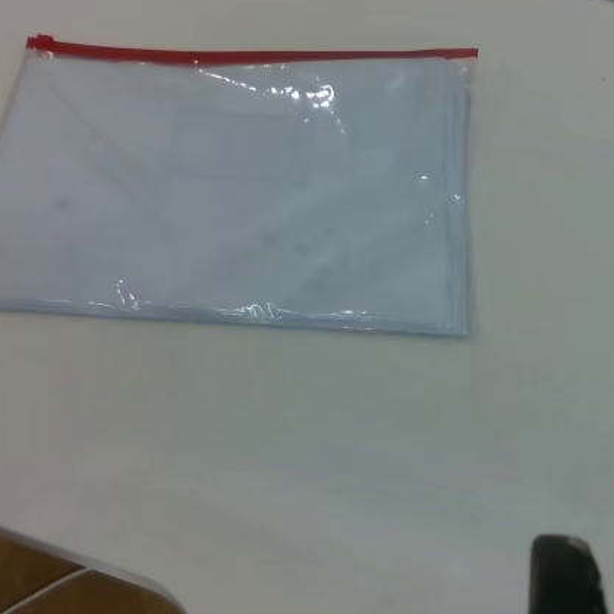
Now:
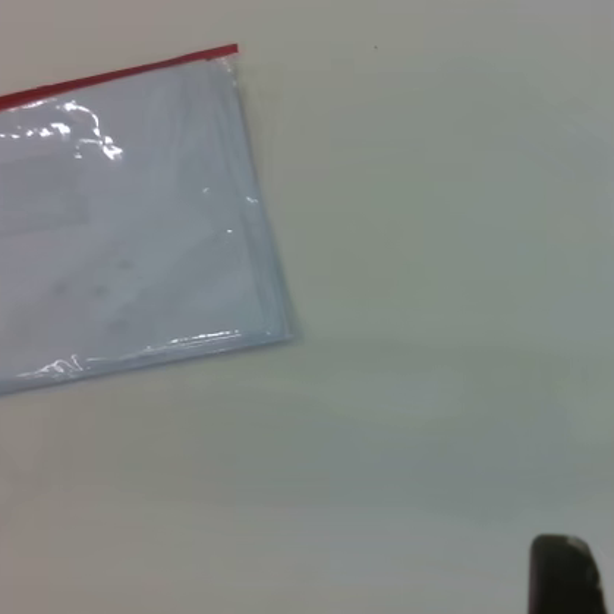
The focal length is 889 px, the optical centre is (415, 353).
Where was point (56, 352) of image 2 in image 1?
[253, 296]
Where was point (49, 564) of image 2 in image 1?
[206, 487]
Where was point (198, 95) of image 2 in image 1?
[429, 90]
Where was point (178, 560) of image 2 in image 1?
[321, 515]
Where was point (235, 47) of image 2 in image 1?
[475, 52]
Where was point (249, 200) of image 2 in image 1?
[456, 197]
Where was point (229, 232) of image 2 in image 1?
[431, 223]
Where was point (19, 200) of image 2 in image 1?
[249, 150]
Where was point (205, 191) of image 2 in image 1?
[417, 180]
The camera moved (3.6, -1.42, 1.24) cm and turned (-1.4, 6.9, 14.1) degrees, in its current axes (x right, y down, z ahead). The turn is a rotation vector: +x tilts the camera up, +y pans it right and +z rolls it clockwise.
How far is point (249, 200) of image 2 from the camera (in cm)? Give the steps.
In image 1: (456, 197)
Lens distortion: small
Corrected for the turn = (456, 197) rotated by (1.4, -6.9, -14.1) degrees = (307, 182)
Shift in x = 307 − 249 = 58 px
Pixels from centre = 307 − 415 = -108 px
Depth = (focal length × move right − pixels from centre × move ahead) / shift = (889 × 3.6 − (-108) × 1.24) / 58 = (3200.4 − (-133.92)) / 58 = 3334.32 / 58 = 57.5 cm
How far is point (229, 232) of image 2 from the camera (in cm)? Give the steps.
In image 1: (431, 223)
Lens distortion: small
Corrected for the turn = (431, 223) rotated by (1.4, -6.9, -14.1) degrees = (289, 213)
Shift in x = 289 − 229 = 60 px
Pixels from centre = 289 − 415 = -126 px
Depth = (focal length × move right − pixels from centre × move ahead) / shift = (889 × 3.6 − (-126) × 1.24) / 60 = (3200.4 − (-156.24)) / 60 = 3356.64 / 60 = 55.9 cm
